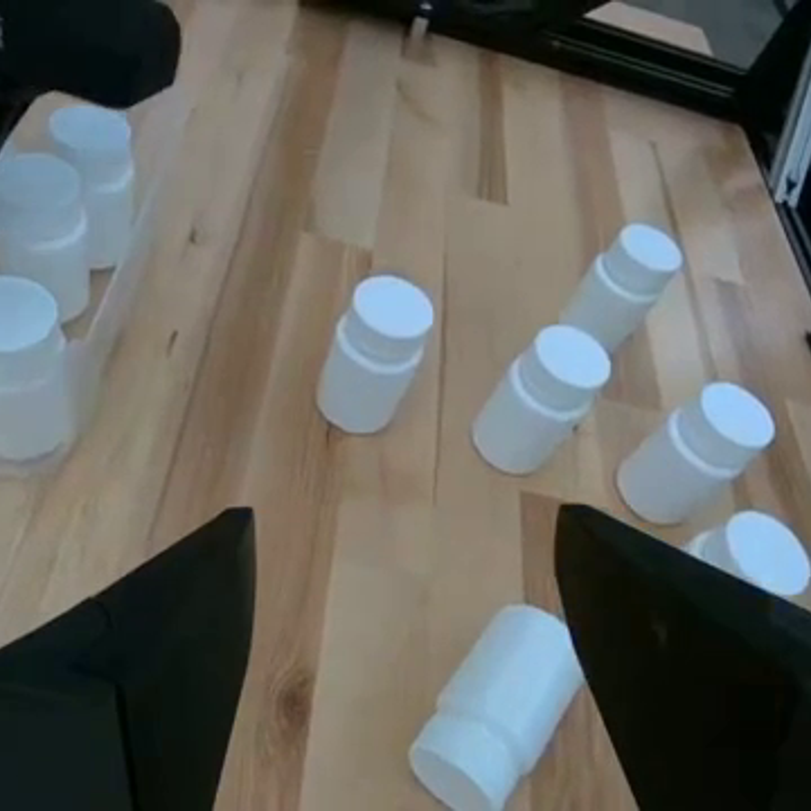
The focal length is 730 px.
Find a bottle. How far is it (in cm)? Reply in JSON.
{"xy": [539, 404], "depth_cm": 32.2}
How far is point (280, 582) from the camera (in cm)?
30.0
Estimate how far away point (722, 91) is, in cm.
64.5
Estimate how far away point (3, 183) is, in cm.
29.3
